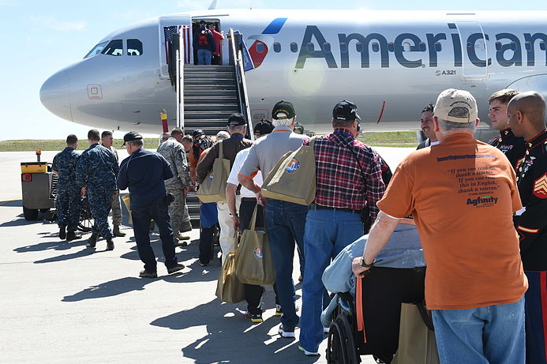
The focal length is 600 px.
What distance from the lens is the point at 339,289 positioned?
3231mm

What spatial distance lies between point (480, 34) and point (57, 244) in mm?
11310

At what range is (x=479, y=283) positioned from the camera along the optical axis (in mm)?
2494

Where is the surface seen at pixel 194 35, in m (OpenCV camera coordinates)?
(-1.80, -3.32, 13.77)

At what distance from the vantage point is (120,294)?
6.24m

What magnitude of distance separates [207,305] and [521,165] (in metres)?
3.41

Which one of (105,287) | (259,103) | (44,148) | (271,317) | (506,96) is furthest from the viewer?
(44,148)

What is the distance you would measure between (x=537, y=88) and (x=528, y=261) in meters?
13.6

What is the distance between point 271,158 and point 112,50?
33.3 ft

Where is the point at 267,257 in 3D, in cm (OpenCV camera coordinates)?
(-4, 61, 485)

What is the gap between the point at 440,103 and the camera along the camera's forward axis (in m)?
2.68

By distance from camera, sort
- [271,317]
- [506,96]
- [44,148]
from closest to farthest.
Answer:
[506,96]
[271,317]
[44,148]

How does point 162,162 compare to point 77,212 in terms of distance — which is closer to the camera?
point 162,162

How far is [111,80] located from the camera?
44.8 ft

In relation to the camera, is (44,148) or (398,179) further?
(44,148)

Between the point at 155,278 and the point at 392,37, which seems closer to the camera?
the point at 155,278

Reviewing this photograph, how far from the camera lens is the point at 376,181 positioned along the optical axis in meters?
4.20

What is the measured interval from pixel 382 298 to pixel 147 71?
456 inches

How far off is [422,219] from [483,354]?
65cm

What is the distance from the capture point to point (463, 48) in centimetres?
1485

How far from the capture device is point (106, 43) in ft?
46.1

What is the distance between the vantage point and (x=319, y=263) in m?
4.18

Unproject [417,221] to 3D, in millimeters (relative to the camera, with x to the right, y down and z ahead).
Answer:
(638, 174, 2646)
